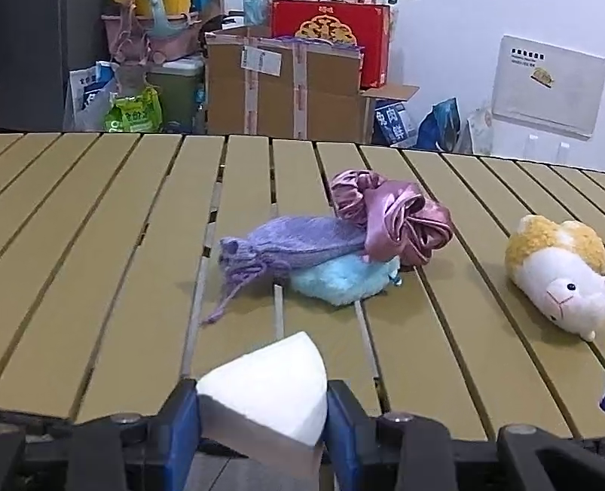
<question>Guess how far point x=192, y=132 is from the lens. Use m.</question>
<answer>~2.192 meters</answer>
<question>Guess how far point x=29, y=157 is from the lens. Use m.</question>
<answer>~0.657 meters</answer>
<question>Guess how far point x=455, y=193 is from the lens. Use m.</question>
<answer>~0.650 meters</answer>
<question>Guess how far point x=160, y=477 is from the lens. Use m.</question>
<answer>~0.093 meters</answer>
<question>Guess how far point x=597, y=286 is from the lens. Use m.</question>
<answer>~0.383 meters</answer>
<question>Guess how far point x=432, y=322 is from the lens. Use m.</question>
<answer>~0.405 meters</answer>
